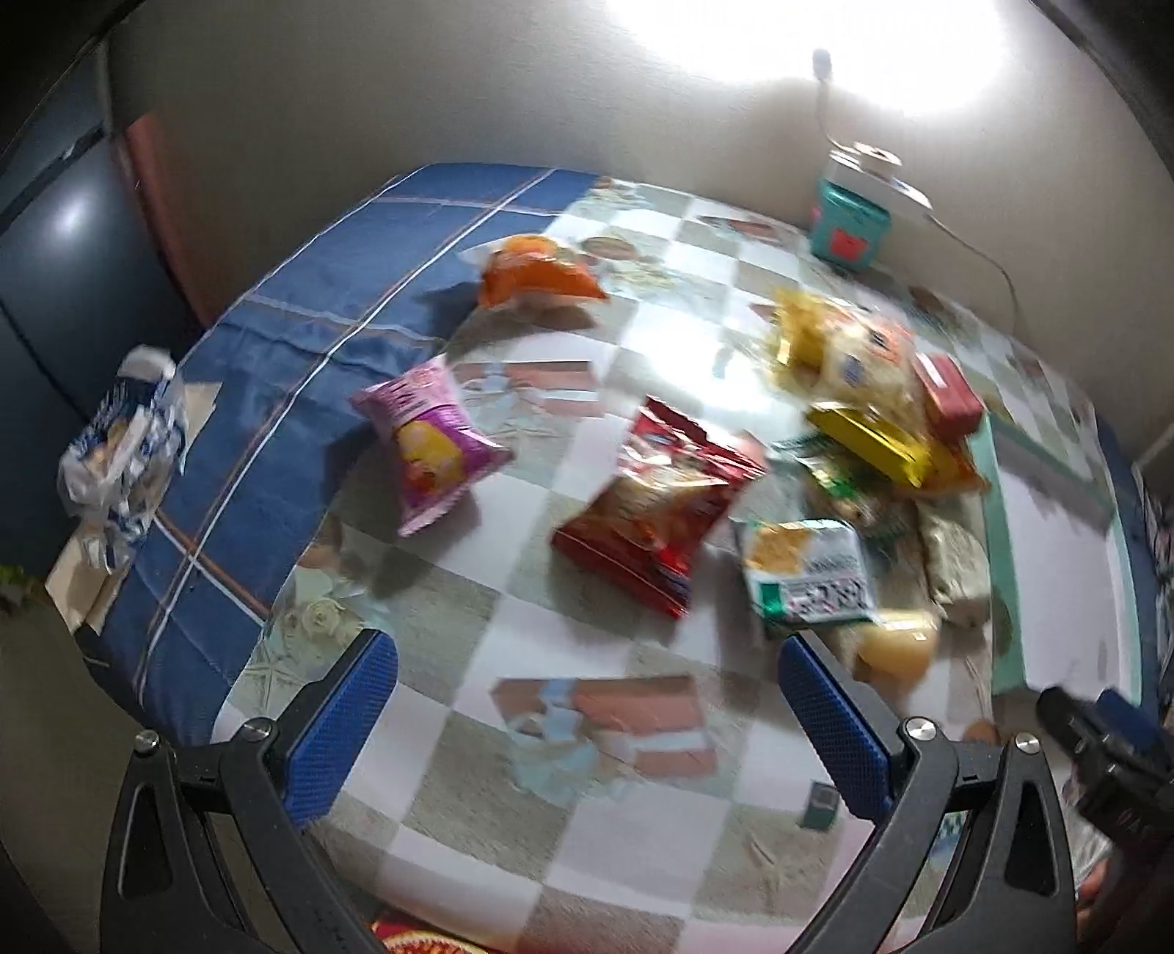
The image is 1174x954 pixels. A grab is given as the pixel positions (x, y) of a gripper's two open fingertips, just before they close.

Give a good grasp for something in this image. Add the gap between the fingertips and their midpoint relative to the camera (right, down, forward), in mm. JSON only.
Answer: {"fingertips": [[597, 470], [732, 545]], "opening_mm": 89, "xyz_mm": [44, 2, 250]}

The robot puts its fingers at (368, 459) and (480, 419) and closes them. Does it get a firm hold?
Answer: Yes

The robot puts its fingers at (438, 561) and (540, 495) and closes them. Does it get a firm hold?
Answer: No

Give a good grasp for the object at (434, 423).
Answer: [[375, 466], [478, 419]]

